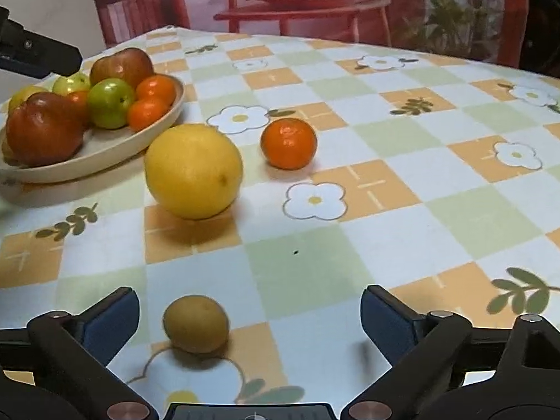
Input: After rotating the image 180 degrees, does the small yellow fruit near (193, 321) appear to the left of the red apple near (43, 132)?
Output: yes
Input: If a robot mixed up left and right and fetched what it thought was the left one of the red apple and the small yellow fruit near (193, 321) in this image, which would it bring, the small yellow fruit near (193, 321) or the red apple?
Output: the small yellow fruit
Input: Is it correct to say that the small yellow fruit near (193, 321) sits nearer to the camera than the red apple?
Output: yes
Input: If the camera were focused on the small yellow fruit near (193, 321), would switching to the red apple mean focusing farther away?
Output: yes
